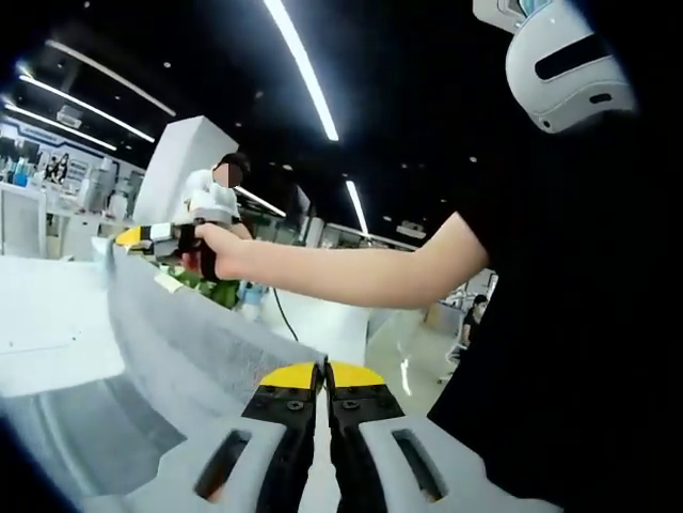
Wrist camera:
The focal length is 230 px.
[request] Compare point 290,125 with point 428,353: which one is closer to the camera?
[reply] point 290,125
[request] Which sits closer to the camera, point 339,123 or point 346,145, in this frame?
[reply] point 339,123
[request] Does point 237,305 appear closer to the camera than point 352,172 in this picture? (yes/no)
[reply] yes
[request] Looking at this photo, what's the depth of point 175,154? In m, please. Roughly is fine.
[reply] 2.5m
